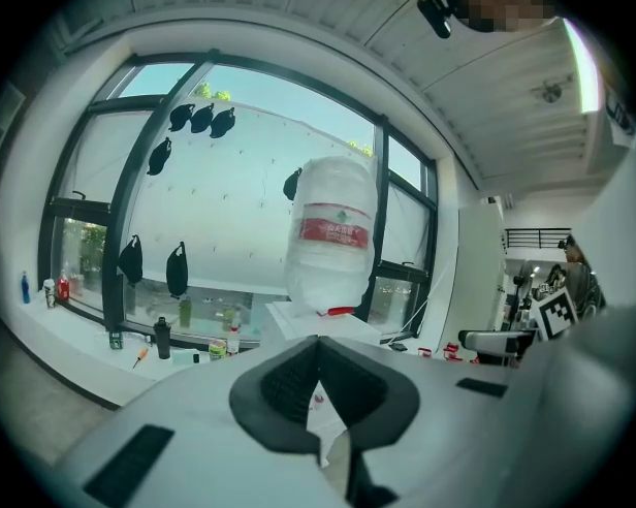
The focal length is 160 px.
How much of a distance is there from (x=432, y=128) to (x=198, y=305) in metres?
2.686

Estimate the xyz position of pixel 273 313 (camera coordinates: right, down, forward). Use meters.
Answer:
(-0.138, 0.183, 0.451)

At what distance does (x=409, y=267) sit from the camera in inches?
54.88

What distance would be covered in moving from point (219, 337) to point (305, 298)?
0.863 m

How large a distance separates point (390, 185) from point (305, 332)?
146.3 centimetres

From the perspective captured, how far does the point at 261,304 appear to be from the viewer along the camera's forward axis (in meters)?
0.952

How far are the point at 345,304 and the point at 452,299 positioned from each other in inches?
63.92

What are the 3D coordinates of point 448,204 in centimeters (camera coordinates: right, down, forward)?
(152.9, -58.0, 147.9)

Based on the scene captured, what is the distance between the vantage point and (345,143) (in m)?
1.176

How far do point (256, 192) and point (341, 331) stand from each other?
91.2 cm

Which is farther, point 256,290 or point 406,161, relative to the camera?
point 406,161

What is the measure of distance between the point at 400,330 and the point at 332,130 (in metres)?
2.131

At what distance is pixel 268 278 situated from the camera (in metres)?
0.952

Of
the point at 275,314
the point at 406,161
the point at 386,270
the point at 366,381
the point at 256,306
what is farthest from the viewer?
the point at 406,161

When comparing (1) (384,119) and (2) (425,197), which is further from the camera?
(2) (425,197)

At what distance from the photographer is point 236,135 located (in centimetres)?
83.3

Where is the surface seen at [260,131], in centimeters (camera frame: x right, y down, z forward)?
(-39.9, -86.3, 89.6)

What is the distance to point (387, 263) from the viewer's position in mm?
1249

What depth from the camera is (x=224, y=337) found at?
85.3 centimetres

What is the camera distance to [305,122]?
3.373 ft

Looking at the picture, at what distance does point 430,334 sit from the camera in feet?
4.657

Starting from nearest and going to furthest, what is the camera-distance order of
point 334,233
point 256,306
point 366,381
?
point 366,381
point 334,233
point 256,306

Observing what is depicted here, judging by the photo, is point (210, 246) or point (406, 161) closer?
point (210, 246)
